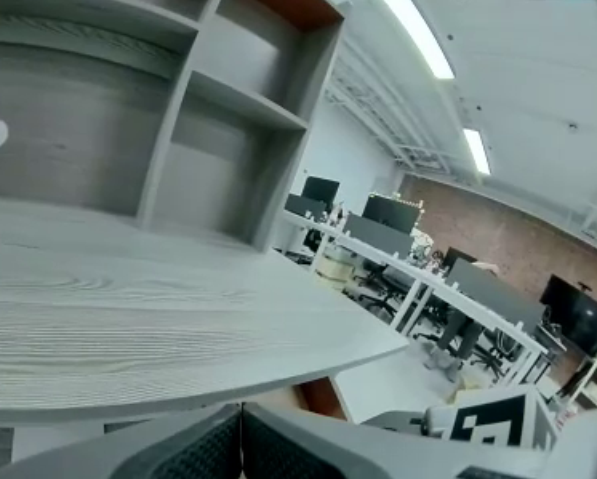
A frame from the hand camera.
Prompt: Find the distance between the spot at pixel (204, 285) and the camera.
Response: roughly 24.2 centimeters

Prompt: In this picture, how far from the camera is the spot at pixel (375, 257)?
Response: roughly 244.7 centimeters

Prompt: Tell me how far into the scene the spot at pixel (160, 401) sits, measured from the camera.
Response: roughly 8.9 centimeters

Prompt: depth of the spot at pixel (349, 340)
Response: roughly 26.1 centimeters

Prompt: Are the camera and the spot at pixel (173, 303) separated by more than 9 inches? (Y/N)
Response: N

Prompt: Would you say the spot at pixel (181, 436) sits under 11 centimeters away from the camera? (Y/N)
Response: Y

